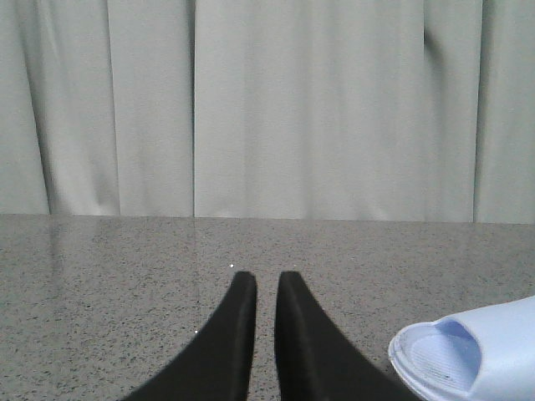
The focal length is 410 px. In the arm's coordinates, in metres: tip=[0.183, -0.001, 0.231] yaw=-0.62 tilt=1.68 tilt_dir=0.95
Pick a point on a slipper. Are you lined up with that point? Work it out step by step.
Slipper: at (468, 355)
Going straight down, the gripper lands: below the image
Offset right in the image ~ 0.133 m
Offset up in the image ~ 0.127 m
Image right, in the arm's axes = (cos(yaw), sin(yaw)) = (cos(-0.62), sin(-0.62)) = (0.814, -0.581)
Image up, in the arm's axes = (-sin(yaw), cos(yaw)) = (0.581, 0.814)
Move = offset right * image right + offset up * image up = 0.133 * (0.814, -0.581) + 0.127 * (0.581, 0.814) = (0.182, 0.026) m
Goal = tip + move = (0.183, -0.001) + (0.182, 0.026) = (0.365, 0.025) m
Distance to move = sqrt(0.182**2 + 0.026**2) = 0.184 m
Lined up (within 0.02 m)? 0.184 >= 0.02, so no
